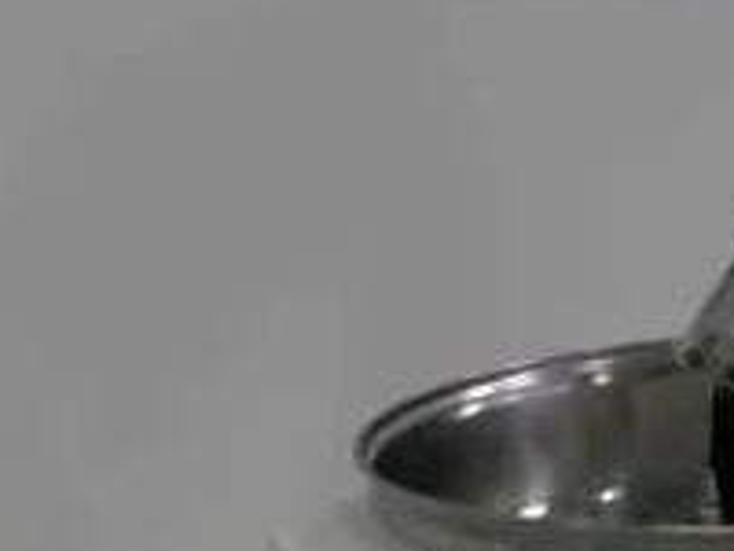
The nearer to the camera, of the spot at (548, 167) and the spot at (728, 380), is the spot at (728, 380).
The spot at (104, 56) sits 68 cm from the camera.
The spot at (218, 192) has a depth from the camera of 70 cm.
Comparing the spot at (291, 101) and the spot at (629, 468), the more distant object is the spot at (291, 101).
